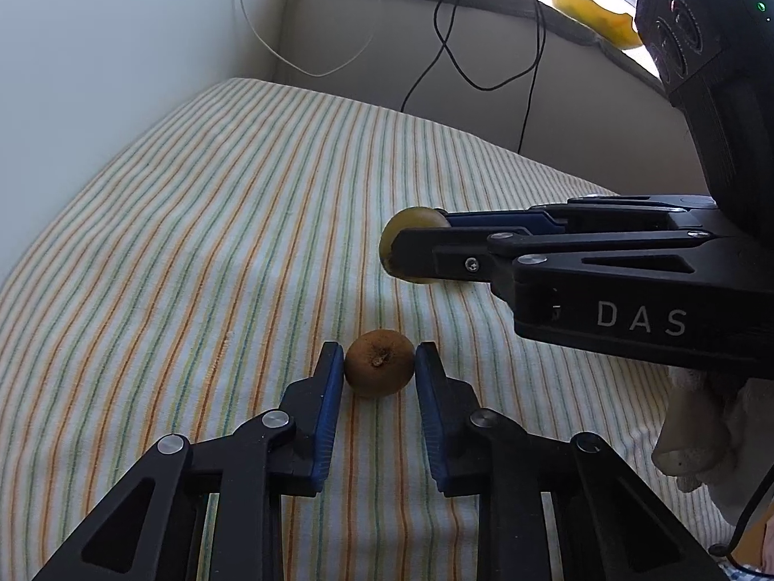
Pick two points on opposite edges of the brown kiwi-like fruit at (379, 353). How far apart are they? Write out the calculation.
Actual span ≈ 2.3 cm
Edge pixels: (379, 329), (379, 397)
Span in the image = 397 − 329 = 68 px
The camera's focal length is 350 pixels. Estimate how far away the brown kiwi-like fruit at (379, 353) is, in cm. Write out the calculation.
Depth = focal length × actual span / span in the image = 350 × 2.3 / 68 = 11.8 cm
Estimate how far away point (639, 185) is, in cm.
54.4
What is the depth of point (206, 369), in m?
0.115
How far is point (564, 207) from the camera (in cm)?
13.2
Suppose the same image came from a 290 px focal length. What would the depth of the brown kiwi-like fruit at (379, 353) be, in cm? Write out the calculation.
Depth = focal length × actual span / span in the image = 290 × 2.3 / 68 = 9.8 cm
